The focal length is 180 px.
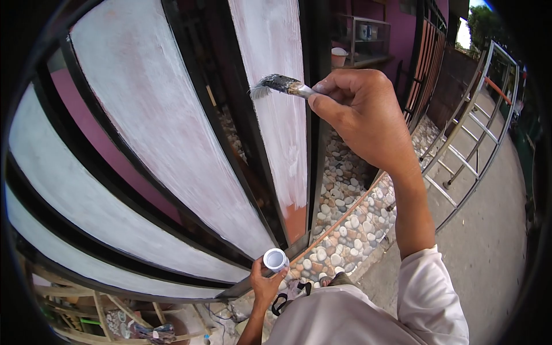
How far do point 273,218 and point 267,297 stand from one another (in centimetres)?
23.4

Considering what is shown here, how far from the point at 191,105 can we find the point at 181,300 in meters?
0.736

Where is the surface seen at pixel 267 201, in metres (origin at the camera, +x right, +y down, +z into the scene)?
(-0.024, 0.061, 0.426)

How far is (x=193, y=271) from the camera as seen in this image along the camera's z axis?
414mm

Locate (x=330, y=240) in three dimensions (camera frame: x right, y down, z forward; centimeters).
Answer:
(43.3, 51.3, 131.5)

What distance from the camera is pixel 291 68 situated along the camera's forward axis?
0.228m

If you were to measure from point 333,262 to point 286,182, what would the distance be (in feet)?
3.680

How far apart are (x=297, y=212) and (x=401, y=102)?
83.1 cm

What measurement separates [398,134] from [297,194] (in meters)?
0.408

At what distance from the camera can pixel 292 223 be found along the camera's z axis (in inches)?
25.67

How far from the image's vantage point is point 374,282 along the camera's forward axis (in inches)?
43.71

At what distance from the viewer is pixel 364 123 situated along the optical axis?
0.120 m

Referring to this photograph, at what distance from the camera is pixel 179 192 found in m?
0.240

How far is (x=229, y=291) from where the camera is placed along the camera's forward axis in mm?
800

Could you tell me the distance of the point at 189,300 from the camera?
55.4cm

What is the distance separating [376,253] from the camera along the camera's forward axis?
1.235 metres

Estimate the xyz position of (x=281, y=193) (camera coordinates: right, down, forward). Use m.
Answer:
(0.012, 0.044, 0.449)
